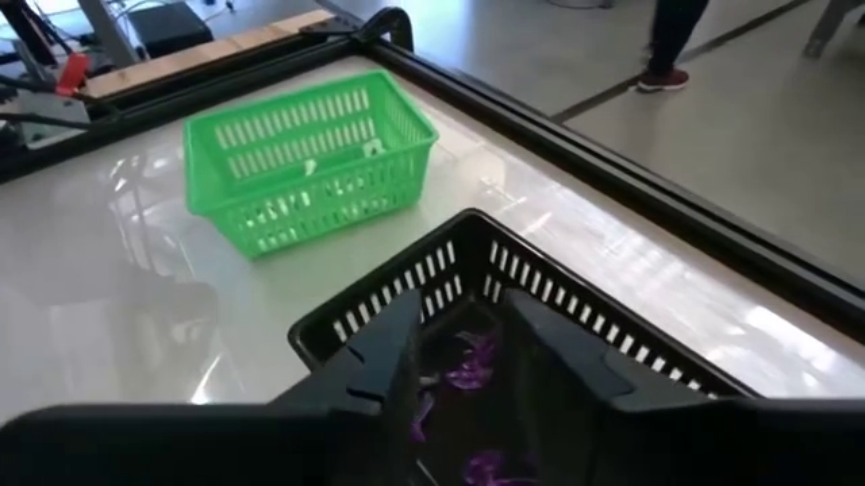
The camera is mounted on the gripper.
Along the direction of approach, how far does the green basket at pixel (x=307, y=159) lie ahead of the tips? About 10.1 in.
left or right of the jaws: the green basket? The answer is left.
